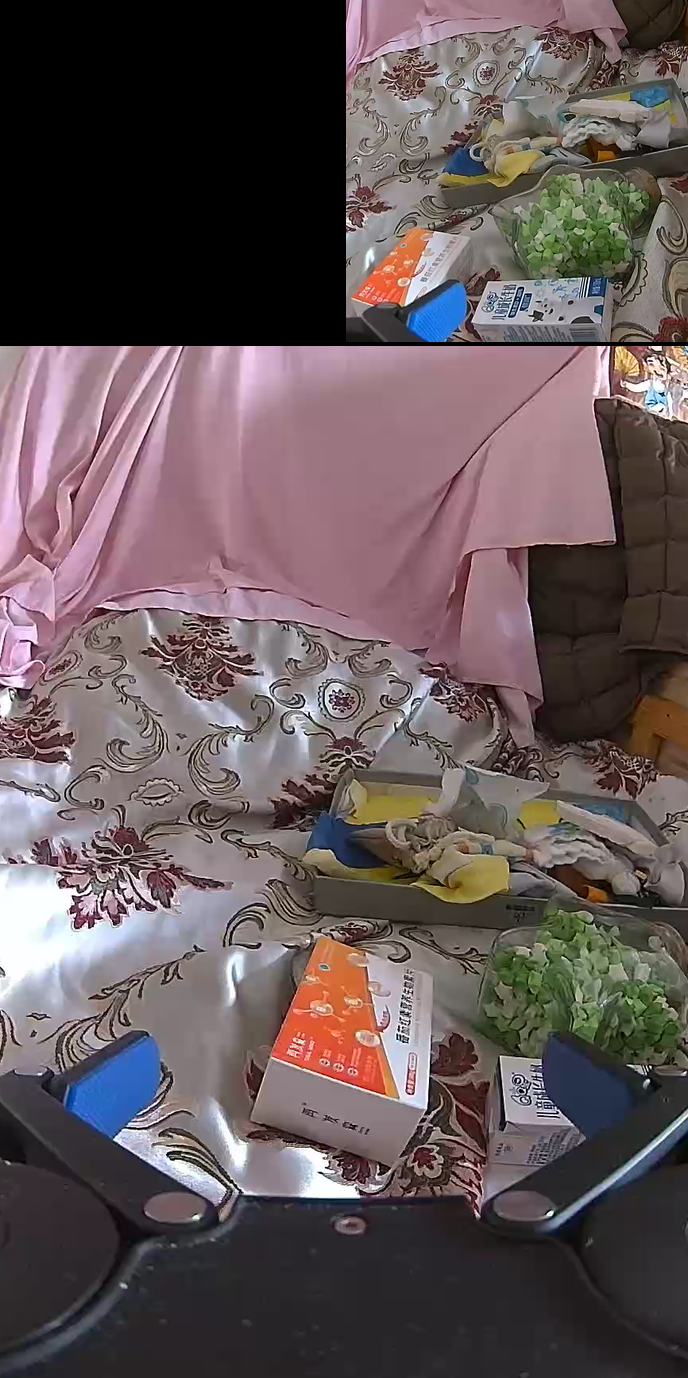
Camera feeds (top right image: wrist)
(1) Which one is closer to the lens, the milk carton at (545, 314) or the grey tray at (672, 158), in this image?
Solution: the milk carton
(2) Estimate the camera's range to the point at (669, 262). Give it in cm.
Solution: about 29.9 cm
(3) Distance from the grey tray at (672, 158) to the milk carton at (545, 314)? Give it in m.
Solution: about 0.244 m
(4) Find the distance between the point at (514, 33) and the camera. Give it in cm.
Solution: about 85.2 cm
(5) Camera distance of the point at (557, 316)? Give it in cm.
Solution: about 27.1 cm
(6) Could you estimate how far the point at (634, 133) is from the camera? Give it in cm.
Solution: about 44.3 cm
